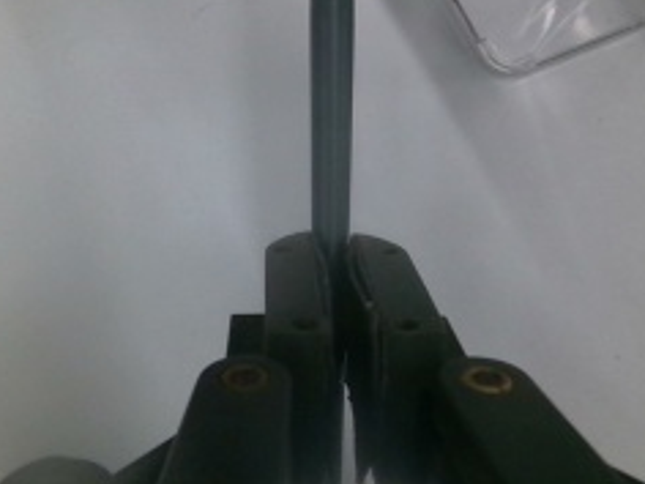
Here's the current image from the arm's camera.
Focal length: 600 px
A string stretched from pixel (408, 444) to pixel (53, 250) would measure 0.114 meters.
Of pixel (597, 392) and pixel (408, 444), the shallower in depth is pixel (408, 444).
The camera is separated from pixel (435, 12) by 0.173 meters.
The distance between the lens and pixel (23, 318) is 0.147 meters.
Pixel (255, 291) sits 0.151 meters from the camera.
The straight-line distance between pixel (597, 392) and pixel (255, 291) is 0.088 meters.
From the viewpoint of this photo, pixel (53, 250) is 0.151 meters away.
